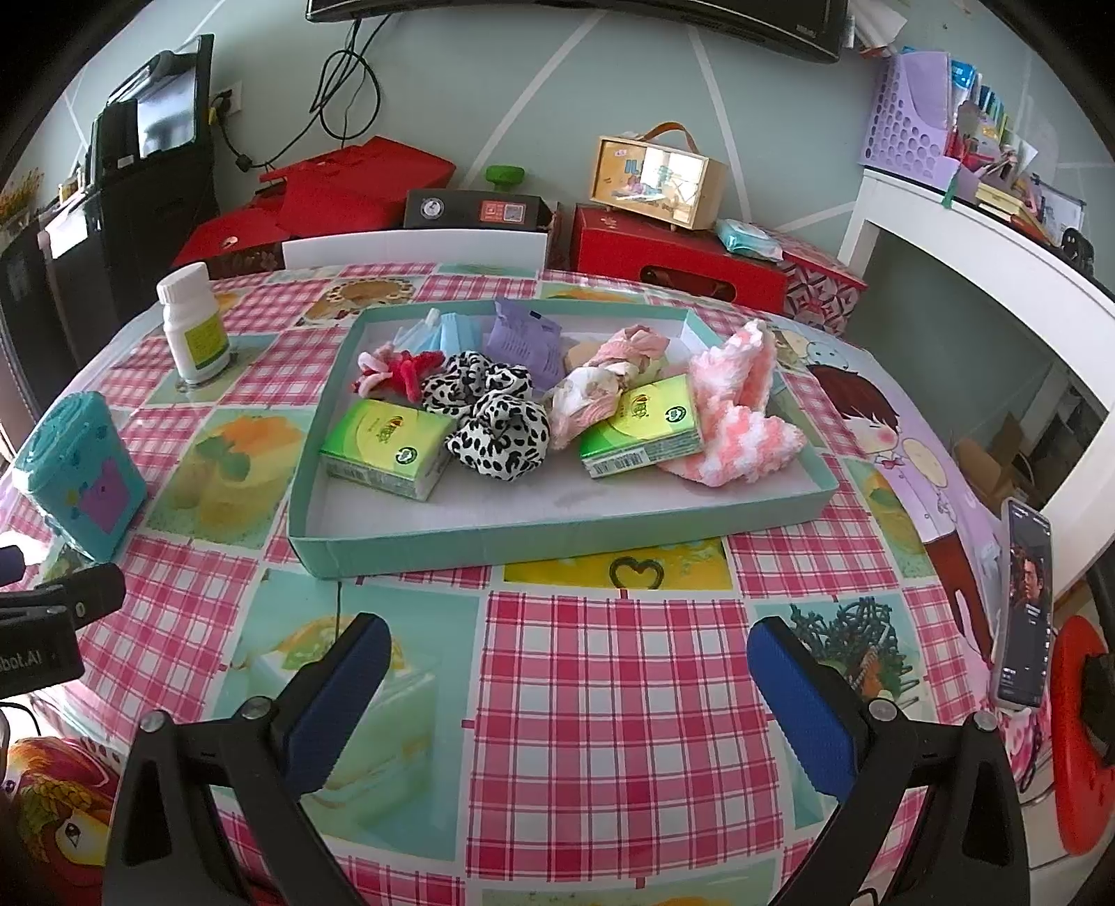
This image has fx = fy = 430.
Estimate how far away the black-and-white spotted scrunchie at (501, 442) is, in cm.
21.0
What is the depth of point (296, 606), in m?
0.17
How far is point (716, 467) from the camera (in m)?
0.21
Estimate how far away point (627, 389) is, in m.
0.24
